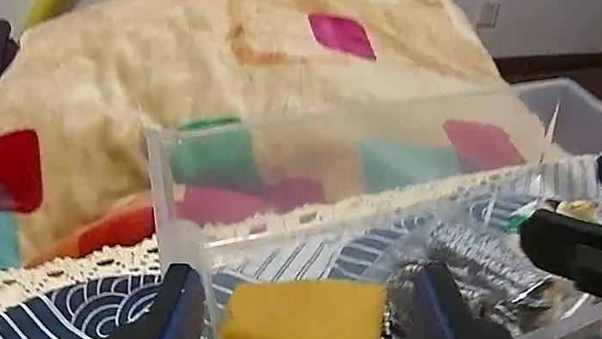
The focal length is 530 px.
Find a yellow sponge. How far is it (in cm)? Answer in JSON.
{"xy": [336, 316], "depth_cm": 20.9}
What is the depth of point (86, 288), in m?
0.257
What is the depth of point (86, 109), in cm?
53.4
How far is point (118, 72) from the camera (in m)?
0.582
